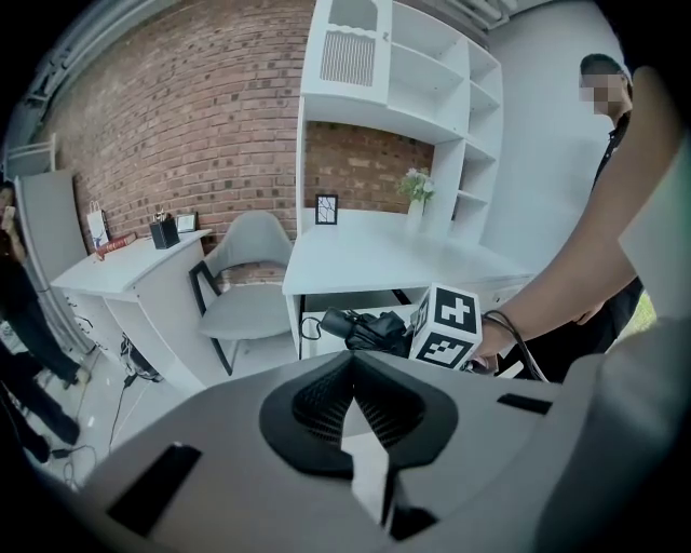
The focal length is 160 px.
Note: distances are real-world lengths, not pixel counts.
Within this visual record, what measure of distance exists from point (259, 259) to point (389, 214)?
2.496ft

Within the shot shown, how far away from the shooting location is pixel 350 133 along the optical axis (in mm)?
680

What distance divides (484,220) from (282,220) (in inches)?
44.52

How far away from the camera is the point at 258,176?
70.2 cm

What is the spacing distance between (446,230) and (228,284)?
133.3cm

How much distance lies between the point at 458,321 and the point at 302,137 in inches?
28.71

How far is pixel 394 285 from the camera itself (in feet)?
1.16

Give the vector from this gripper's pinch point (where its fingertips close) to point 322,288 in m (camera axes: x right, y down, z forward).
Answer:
(-0.058, -0.023, 0.213)

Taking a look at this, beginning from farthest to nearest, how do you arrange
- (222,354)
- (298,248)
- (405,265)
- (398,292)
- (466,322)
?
(222,354), (398,292), (298,248), (405,265), (466,322)

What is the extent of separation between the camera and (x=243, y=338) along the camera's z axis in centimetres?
55.5

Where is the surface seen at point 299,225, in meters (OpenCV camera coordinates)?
(-0.180, -0.183, 0.588)

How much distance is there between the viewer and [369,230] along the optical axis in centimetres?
74.8

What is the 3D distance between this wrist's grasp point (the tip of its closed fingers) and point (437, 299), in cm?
12.6

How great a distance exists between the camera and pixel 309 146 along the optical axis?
68.0 cm

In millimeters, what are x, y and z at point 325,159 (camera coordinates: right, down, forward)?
(-112, -582, 728)

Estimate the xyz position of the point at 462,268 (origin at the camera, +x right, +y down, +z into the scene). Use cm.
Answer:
(36.7, -1.7, 45.9)

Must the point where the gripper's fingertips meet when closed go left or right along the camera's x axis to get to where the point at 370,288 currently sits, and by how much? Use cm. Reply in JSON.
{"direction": "right", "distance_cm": 4.2}

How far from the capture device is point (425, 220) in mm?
878

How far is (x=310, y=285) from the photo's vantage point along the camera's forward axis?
0.32 m

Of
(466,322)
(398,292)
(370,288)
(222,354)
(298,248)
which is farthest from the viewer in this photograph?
(222,354)

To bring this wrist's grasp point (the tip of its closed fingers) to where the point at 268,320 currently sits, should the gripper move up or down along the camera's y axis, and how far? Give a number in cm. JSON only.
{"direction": "down", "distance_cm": 14.0}

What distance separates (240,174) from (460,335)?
1.02 meters

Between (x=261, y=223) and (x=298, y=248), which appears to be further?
(x=261, y=223)

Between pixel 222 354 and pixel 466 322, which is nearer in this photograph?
pixel 466 322

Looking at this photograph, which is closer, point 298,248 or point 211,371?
point 298,248

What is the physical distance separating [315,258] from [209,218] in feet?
2.60

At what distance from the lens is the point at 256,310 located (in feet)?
2.18
